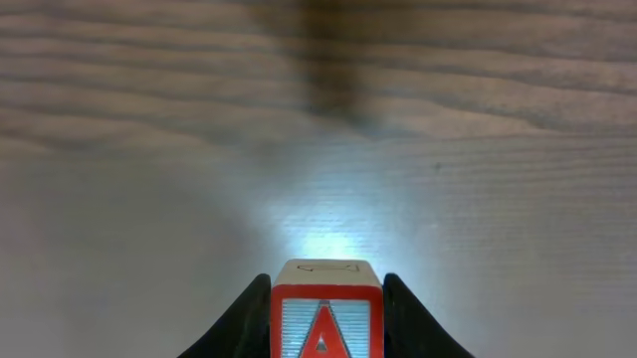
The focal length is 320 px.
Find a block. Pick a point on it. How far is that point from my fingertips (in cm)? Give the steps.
Where the fingertips would meet: at (317, 293), depth ≈ 9.5 cm
Block: at (325, 308), depth ≈ 7.7 cm
Forward = object depth - fingertip depth = 7.7 - 9.5 = -1.8 cm
Right of the fingertips ≈ 0.2 cm
Down from the fingertips ≈ -0.3 cm
Distance = sqrt(forward^2 + right^2 + down^2) = sqrt((-1.8)^2 + 0.2^2 + (-0.3)^2) = 1.8 cm
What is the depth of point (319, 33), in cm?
15.4
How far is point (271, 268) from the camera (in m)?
0.20
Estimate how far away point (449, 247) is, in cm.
19.2
